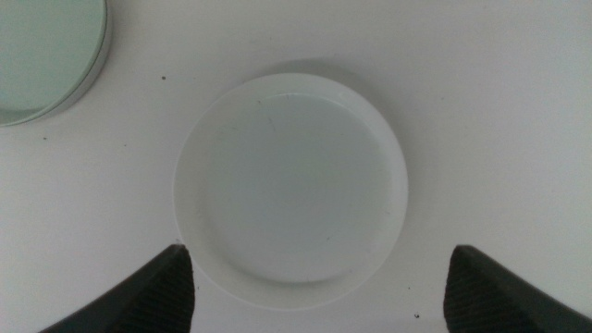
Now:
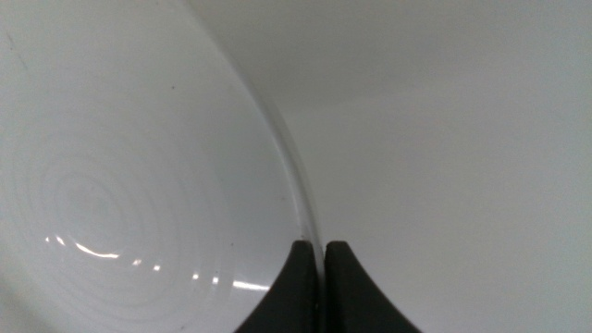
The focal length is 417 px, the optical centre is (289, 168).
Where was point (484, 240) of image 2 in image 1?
[391, 181]
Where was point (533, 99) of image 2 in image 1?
[422, 96]
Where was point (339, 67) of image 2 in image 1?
[309, 66]
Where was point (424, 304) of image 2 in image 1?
[348, 231]
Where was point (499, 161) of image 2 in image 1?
[402, 131]
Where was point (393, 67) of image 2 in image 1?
[342, 70]
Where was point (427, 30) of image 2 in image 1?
[363, 52]
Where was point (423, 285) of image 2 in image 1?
[348, 215]
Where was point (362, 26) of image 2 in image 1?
[325, 45]
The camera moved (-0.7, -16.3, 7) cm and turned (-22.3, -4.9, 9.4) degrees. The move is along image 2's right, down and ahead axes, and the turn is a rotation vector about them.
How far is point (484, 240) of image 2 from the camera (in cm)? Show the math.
In image 1: (391, 181)
Lens distortion: small
Corrected for the turn = (391, 181) rotated by (22.3, 4.9, -9.4) degrees = (426, -12)
Parallax in y = -12 - 240 = -252 px
Pixels from centre = -12 - 168 = -180 px
Depth = (focal length * move down - pixels from centre * move ahead) / parallax = (417 * (-16.3) - (-180) * 7) / (-252) = (-6797.1 - (-1260)) / (-252) = -5537.1 / (-252) = 22.0 cm
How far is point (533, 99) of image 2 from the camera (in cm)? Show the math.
In image 1: (422, 96)
Lens distortion: small
Corrected for the turn = (422, 96) rotated by (22.3, 4.9, -9.4) degrees = (459, -130)
Parallax in y = -130 - 99 = -229 px
Pixels from centre = -130 - 168 = -298 px
Depth = (focal length * move down - pixels from centre * move ahead) / parallax = (417 * (-16.3) - (-298) * 7) / (-229) = (-6797.1 - (-2086)) / (-229) = -4711.1 / (-229) = 20.6 cm
